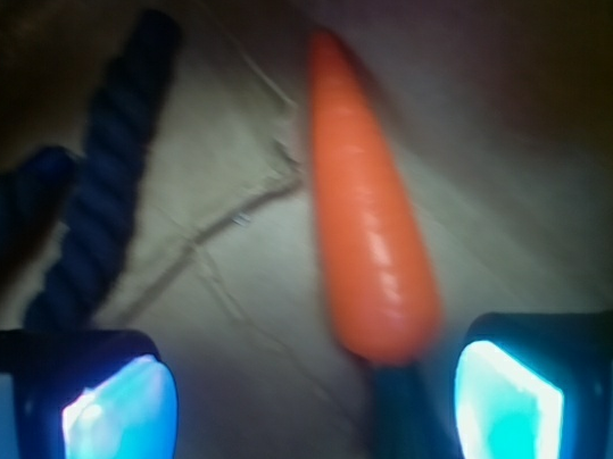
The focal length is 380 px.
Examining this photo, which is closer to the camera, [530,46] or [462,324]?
[530,46]

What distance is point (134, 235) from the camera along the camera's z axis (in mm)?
112

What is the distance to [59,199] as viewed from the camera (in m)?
0.112

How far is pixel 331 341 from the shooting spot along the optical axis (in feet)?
0.372

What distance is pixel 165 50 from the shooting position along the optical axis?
111 mm

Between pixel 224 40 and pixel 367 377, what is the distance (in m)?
0.113

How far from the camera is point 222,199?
0.113 metres

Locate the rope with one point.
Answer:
(97, 227)

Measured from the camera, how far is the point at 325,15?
0.356 feet

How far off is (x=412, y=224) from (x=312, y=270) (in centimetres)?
3.3

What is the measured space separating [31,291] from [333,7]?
0.126 meters

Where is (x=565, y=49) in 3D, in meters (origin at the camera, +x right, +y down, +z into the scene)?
(0.060, -0.042, 0.082)

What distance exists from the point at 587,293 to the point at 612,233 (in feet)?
0.070

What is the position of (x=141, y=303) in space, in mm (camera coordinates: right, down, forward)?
(-50, 23, 113)

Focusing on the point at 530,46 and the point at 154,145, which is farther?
the point at 154,145

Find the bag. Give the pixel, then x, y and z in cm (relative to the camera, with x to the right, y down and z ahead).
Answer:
[233, 318], at (-2.2, 2.7, 11.3)

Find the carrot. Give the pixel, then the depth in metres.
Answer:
(370,227), 0.096 metres

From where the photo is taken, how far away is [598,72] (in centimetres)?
8.1

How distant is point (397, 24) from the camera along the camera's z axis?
0.327 ft
